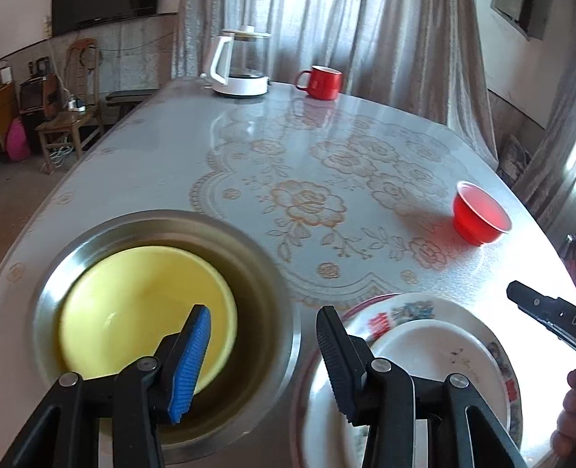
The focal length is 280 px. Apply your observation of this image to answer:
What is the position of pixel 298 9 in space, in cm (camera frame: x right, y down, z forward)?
(10.7, -140.9, 129.8)

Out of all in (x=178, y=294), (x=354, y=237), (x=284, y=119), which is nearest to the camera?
(x=178, y=294)

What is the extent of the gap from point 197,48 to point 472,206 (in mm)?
1831

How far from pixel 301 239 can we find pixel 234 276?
0.11 meters

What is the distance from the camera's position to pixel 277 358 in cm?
13.6

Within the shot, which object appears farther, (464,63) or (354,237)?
(464,63)

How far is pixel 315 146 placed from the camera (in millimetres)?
449

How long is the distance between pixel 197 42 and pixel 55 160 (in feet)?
4.68

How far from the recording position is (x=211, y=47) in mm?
471

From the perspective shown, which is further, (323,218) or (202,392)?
(323,218)

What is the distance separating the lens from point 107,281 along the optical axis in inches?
6.43

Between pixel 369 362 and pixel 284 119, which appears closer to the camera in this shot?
pixel 369 362

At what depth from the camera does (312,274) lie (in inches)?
9.84

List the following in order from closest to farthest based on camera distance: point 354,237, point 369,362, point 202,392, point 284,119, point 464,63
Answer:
point 369,362, point 202,392, point 354,237, point 284,119, point 464,63

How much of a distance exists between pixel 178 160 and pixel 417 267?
1.088 feet

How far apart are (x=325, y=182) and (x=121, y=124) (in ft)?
1.29

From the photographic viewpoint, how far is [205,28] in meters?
1.36

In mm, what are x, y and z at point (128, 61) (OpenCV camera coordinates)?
(-1130, -1291, 1466)

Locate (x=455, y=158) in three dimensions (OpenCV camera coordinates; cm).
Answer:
(43.4, -19.2, 59.2)

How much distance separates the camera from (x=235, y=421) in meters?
0.11

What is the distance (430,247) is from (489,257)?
12.5 cm

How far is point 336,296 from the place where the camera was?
237 mm

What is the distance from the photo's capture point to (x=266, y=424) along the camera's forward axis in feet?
0.49
